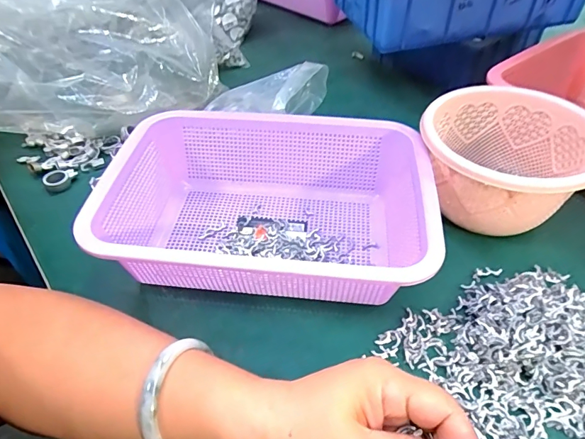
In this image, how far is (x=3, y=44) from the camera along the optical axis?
1.610 ft

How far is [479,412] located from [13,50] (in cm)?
60.7

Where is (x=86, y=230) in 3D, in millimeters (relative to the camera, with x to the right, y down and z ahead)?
(-149, 8, 301)

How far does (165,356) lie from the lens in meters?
0.239

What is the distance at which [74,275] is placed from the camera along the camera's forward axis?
36.2 cm

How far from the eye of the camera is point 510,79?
0.481 metres

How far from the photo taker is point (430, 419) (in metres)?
0.202

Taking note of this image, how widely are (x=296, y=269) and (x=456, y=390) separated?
0.463 feet

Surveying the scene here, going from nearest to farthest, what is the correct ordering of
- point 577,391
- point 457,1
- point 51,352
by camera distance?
point 51,352 → point 577,391 → point 457,1

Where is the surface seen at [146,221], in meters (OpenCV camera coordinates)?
(-0.136, 0.002, 0.391)

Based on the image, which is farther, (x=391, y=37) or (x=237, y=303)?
(x=391, y=37)

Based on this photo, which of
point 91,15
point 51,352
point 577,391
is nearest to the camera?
point 51,352

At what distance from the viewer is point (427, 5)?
50.8cm

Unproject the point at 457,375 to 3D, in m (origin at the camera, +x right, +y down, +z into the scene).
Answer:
(0.117, 0.112, 0.299)

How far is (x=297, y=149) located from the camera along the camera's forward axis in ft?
1.407

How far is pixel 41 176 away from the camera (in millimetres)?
446

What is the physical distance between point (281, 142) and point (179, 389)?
26.7 cm

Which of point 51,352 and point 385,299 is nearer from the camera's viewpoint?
point 51,352

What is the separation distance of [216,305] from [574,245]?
0.326 meters

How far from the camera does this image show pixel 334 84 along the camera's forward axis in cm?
61.5

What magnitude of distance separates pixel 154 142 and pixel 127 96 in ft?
0.437

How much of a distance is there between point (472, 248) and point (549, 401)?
14.4 cm
